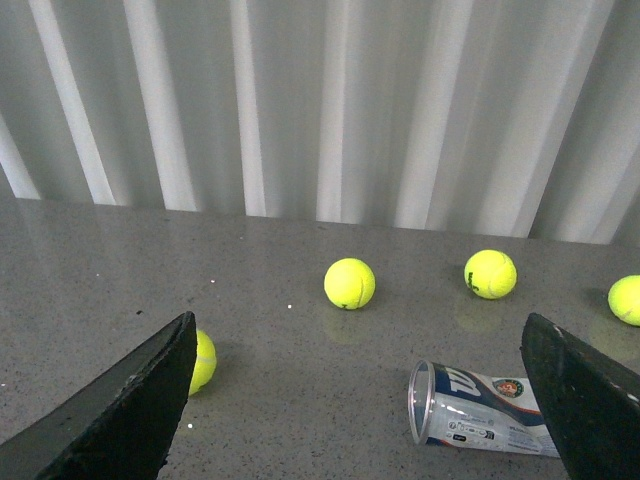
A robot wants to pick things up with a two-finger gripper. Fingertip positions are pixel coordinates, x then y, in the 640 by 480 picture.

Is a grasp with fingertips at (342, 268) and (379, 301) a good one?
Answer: Yes

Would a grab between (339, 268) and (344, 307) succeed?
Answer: Yes

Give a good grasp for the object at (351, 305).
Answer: [[318, 285], [380, 287]]

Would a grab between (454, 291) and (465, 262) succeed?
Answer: No

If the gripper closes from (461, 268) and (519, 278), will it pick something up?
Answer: Yes

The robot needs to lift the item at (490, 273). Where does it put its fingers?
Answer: [[462, 272], [520, 280]]

